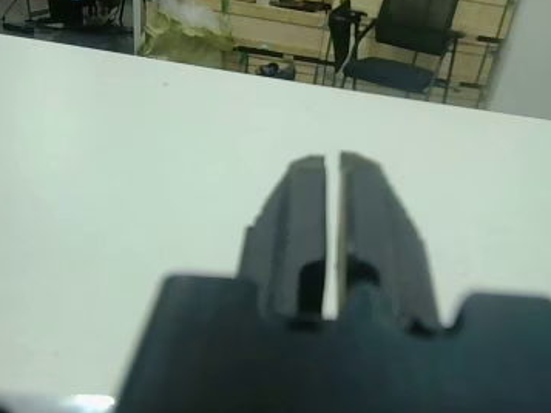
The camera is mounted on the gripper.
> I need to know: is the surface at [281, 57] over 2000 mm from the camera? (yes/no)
Yes.
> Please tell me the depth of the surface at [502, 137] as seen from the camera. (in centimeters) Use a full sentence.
The depth of the surface at [502, 137] is 48.0 cm.
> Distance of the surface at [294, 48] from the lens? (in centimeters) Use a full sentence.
In this image, the depth of the surface at [294, 48] is roughly 280.6 cm.
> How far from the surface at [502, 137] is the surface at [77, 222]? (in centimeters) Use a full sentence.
The surface at [77, 222] and the surface at [502, 137] are 42.6 cm apart.
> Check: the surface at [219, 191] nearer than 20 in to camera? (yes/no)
Yes.
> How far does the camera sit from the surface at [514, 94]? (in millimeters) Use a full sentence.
Measured from the camera, the surface at [514, 94] is 2522 mm away.
